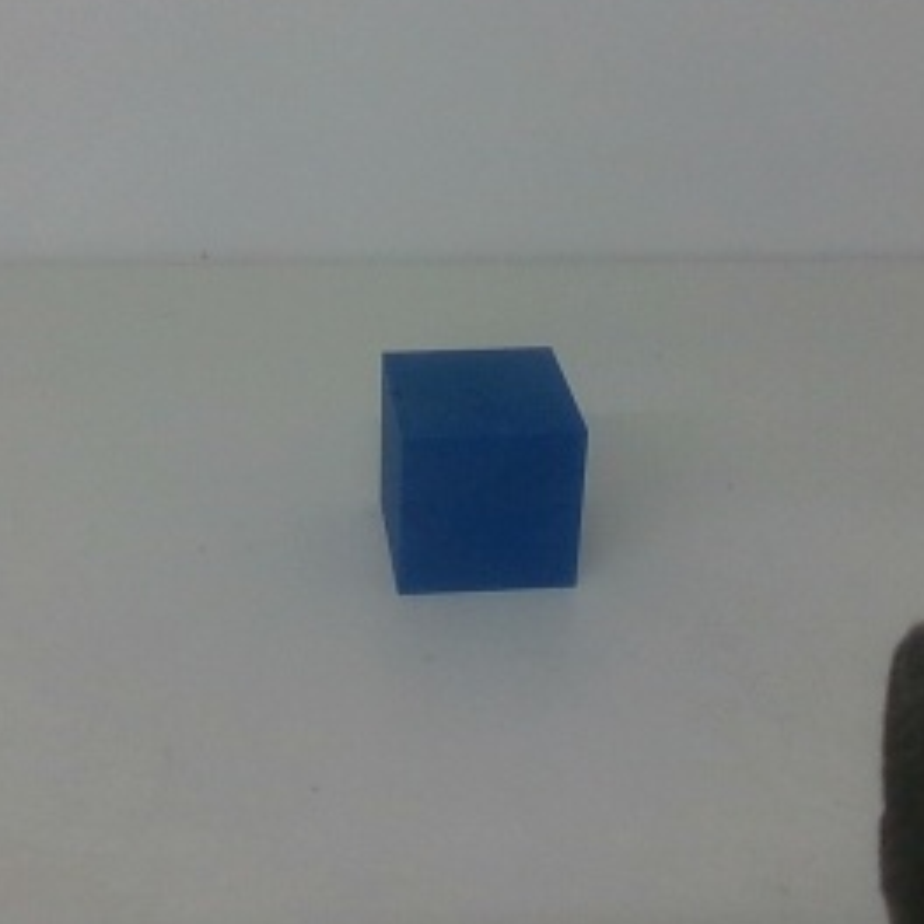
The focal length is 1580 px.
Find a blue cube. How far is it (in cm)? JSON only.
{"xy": [484, 467], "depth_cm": 41.6}
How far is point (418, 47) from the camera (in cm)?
61.2
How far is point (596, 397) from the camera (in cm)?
54.5
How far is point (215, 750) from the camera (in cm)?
38.1
